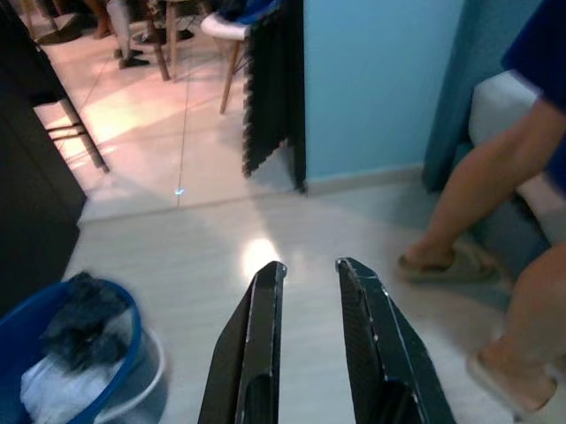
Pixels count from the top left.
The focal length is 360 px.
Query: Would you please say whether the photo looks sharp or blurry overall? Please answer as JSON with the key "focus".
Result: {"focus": "blurry"}
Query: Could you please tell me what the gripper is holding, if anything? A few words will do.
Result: Nothing; it's empty.
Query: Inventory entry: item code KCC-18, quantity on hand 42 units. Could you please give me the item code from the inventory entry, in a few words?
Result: KCC-18
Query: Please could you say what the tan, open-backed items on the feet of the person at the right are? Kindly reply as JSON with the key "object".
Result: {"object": "sandals"}
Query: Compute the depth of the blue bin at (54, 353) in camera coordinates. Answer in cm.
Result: around 68.3 cm
